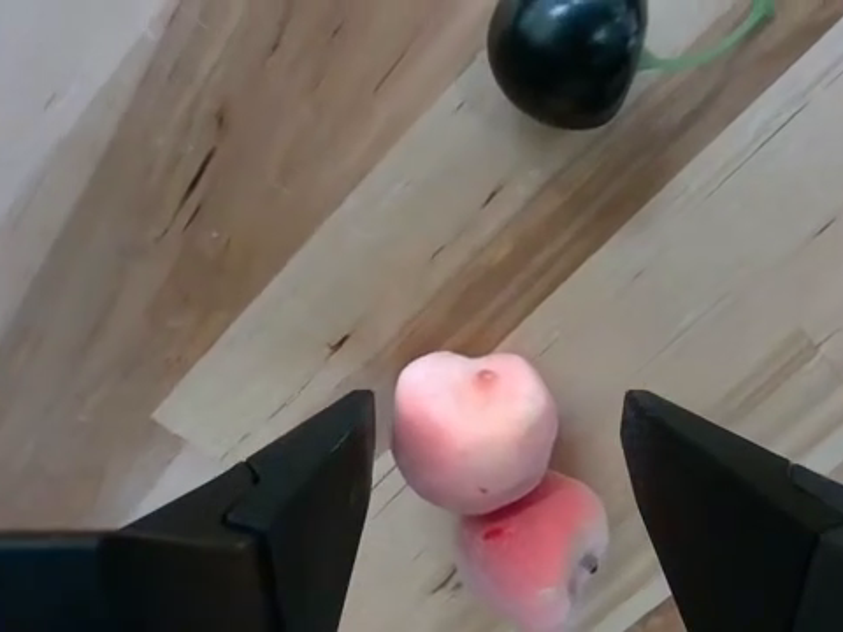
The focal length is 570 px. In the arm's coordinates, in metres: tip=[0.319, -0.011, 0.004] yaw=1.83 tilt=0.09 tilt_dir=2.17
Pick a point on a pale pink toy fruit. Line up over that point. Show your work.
Pale pink toy fruit: at (476, 409)
Going straight down, the gripper lands at: (511, 419)
Gap right in the image: about -0.007 m
Gap up in the image: about 0.005 m
Image right, in the arm's axes = (cos(yaw), sin(yaw)) = (cos(1.83), sin(1.83)) = (-0.256, 0.967)
Image up, in the arm's axes = (-sin(yaw), cos(yaw)) = (-0.967, -0.256)
Move = gap right * image right + gap up * image up = -0.007 * (-0.256, 0.967) + 0.005 * (-0.967, -0.256) = (-0.003, -0.008) m
New position = tip + move = (0.319, -0.011) + (-0.003, -0.008) = (0.316, -0.019) m
Length of the move = sqrt((-0.003)^2 + (-0.008)^2) = 0.009 m
Lined up before moving (within 0.02 m)? 0.009 < 0.02, so yes
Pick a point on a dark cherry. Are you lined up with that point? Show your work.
Dark cherry: at (566, 43)
Going straight down, the gripper lands at: (511, 419)
Gap right in the image: about 0.007 m
Gap up in the image: about 0.065 m
Image right, in the arm's axes = (cos(yaw), sin(yaw)) = (cos(1.83), sin(1.83)) = (-0.256, 0.967)
Image up, in the arm's axes = (-sin(yaw), cos(yaw)) = (-0.967, -0.256)
Move = gap right * image right + gap up * image up = 0.007 * (-0.256, 0.967) + 0.065 * (-0.967, -0.256) = (-0.065, -0.010) m
New position = tip + move = (0.319, -0.011) + (-0.065, -0.010) = (0.254, -0.021) m
Length of the move = sqrt((-0.065)^2 + (-0.010)^2) = 0.066 m
Lined up (within 0.02 m)? 0.066 >= 0.02, so no
